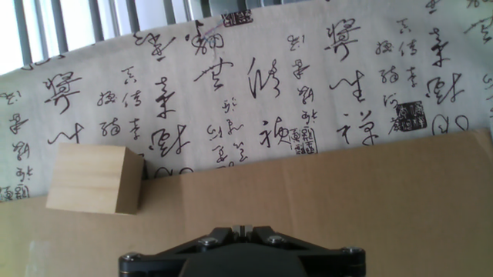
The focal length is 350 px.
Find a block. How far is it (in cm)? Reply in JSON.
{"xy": [96, 178], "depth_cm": 30.5}
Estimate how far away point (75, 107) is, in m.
0.373
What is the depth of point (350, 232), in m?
0.365
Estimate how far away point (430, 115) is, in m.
0.384
